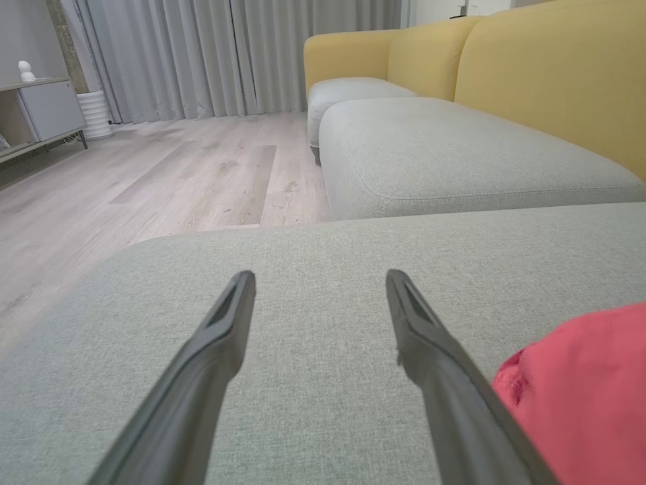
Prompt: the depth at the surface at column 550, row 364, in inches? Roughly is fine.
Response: The depth of the surface at column 550, row 364 is 7 in.

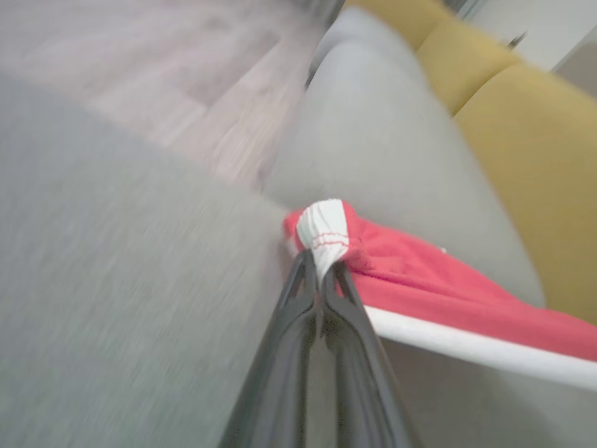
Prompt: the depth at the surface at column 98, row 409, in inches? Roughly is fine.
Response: The depth of the surface at column 98, row 409 is 5 in.

